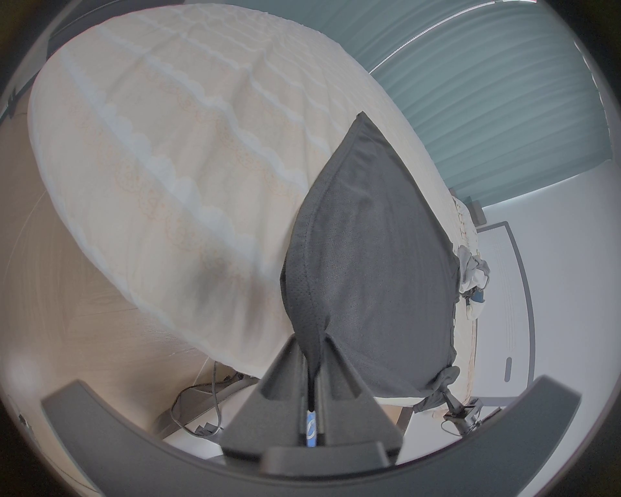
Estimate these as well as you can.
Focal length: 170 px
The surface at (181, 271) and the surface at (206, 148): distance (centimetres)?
9
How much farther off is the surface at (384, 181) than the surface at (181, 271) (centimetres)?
15
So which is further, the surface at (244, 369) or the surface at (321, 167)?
surface at (321, 167)
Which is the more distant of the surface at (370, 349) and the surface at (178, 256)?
surface at (370, 349)
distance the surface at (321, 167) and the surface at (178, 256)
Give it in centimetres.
15
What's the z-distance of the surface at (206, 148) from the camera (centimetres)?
10
